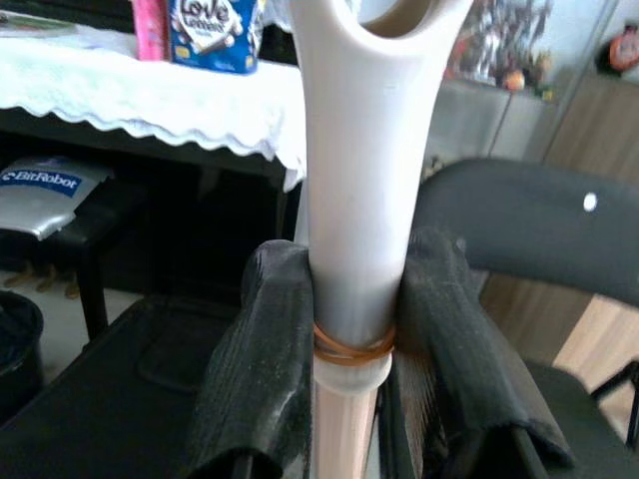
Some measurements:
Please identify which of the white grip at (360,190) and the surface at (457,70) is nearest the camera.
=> white grip at (360,190)
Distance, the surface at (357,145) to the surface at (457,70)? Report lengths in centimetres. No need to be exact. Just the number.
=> 102
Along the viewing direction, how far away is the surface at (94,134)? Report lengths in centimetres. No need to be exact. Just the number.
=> 70
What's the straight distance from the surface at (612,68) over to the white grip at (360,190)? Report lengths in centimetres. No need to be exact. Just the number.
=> 138
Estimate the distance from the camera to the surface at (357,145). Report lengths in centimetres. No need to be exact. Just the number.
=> 7
